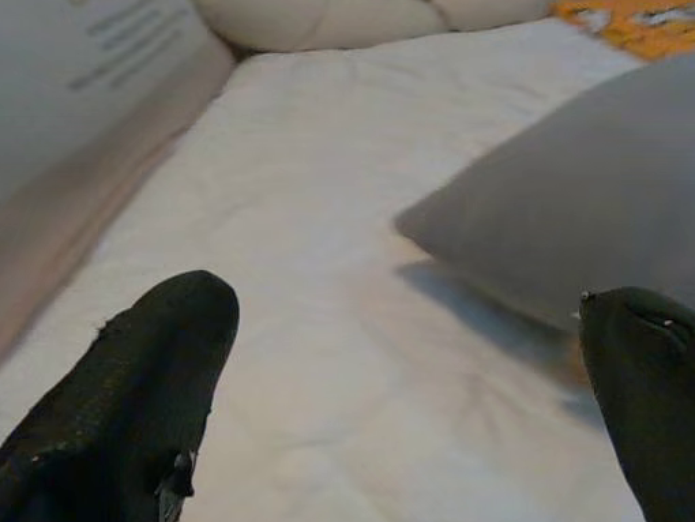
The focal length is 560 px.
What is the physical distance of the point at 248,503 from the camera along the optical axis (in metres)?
0.300

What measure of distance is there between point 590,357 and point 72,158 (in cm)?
58.5

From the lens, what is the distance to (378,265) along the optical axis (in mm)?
471

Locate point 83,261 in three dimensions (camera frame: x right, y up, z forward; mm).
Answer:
(-251, 0, 535)

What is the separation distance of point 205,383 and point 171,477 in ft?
0.056

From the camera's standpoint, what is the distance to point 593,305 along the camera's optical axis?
0.098 metres

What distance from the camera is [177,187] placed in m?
0.660

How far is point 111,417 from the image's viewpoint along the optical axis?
0.062 m

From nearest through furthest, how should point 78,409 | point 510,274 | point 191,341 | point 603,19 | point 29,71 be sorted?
point 78,409 < point 191,341 < point 510,274 < point 29,71 < point 603,19

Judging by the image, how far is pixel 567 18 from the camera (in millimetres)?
1086

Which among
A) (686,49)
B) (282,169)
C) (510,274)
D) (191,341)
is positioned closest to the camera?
(191,341)

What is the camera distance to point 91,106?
61.5cm

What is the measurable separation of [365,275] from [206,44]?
714 mm

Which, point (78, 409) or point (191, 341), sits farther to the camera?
point (191, 341)

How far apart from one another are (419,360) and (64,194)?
0.393m

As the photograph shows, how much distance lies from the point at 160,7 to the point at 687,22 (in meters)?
0.875

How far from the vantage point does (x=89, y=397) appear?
0.064 metres

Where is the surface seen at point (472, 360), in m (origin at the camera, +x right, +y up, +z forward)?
(0.083, -0.066, 0.367)

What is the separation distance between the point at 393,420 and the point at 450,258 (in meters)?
0.111

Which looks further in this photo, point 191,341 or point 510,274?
point 510,274

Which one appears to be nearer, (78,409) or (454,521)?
(78,409)

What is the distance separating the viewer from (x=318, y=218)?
1.809 feet

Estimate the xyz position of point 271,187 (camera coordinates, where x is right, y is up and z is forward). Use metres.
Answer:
(-0.084, 0.082, 0.626)
